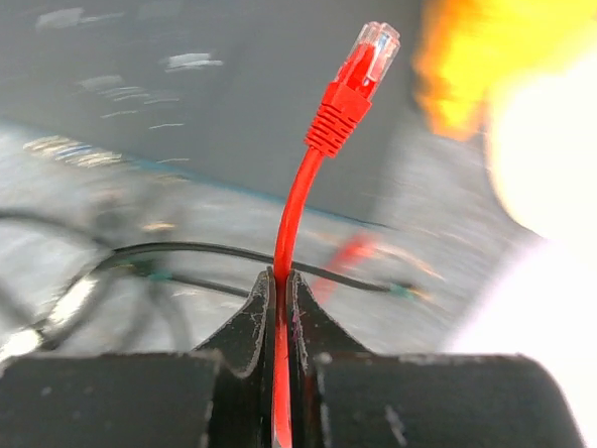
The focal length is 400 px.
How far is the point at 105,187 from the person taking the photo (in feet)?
1.00

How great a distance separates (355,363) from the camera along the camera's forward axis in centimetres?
3.3

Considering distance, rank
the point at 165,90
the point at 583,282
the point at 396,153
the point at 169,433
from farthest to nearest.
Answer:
the point at 583,282 > the point at 396,153 > the point at 165,90 > the point at 169,433

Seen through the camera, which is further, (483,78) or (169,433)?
(483,78)

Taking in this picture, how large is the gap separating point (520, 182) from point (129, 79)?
43.9 centimetres

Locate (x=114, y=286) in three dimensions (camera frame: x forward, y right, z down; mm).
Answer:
(321, -152, 51)

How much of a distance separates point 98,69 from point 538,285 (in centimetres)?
52.5

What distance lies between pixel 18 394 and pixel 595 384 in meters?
0.49

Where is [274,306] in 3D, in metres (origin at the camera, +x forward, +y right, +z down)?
(0.109, -0.007, 0.023)

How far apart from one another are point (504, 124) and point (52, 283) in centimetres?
48.5

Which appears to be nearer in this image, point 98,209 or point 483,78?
point 98,209

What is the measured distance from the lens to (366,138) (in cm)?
35.1

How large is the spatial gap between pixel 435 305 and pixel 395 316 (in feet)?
0.18

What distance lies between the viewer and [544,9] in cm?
28.6

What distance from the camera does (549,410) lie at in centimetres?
3.1

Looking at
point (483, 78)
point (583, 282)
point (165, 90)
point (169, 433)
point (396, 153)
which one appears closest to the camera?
point (169, 433)

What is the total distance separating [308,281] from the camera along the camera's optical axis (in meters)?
0.39

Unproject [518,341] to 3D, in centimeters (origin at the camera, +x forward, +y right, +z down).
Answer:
(46.3, 25.7, 13.7)

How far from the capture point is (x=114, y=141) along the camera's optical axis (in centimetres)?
26.3

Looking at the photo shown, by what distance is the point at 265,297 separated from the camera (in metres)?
0.11

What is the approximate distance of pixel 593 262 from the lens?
0.47 metres

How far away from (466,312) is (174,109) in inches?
16.29

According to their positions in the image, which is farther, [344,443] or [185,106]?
[185,106]
